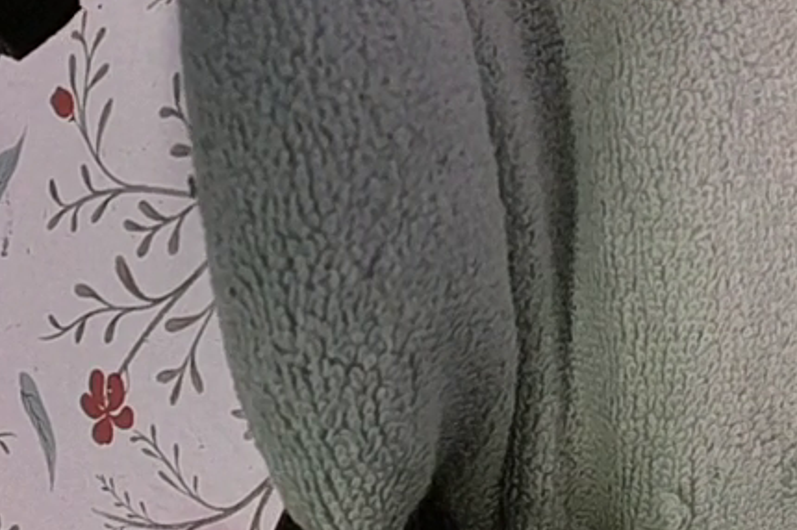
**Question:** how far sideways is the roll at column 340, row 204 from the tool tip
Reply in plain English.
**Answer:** The horizontal offset in the image from the tool tip to the roll at column 340, row 204 is 3 millimeters to the left.

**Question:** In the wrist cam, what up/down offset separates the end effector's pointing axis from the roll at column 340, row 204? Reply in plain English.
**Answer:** In the eye-in-hand camera, the up/down gap between the gripper's aim and the roll at column 340, row 204 is 54 millimeters up.

